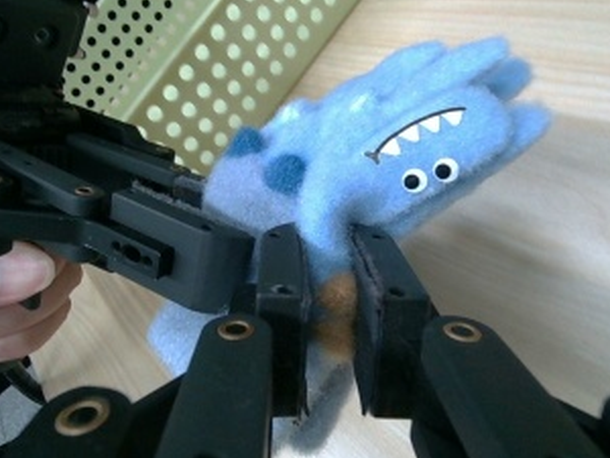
| range point column 242, row 167 to point column 68, row 322 (millimeters) | 288 |
| est. distance point column 460, row 174 to point column 405, row 174 (millimeters) | 11 |
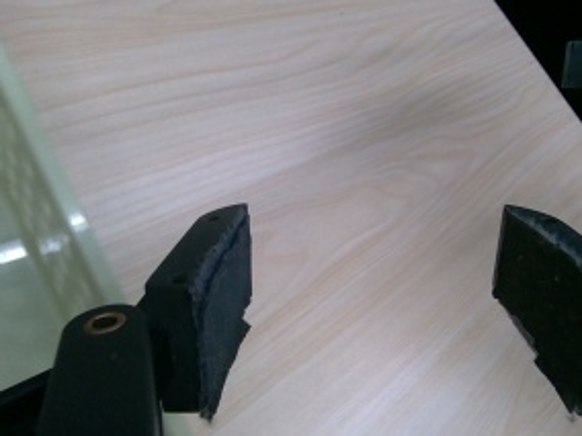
| range point column 566, row 275 to point column 177, row 314 (millimeters) | 65 |
| est. distance point column 269, row 412 to point column 324, row 314 (millimeters) | 60 |
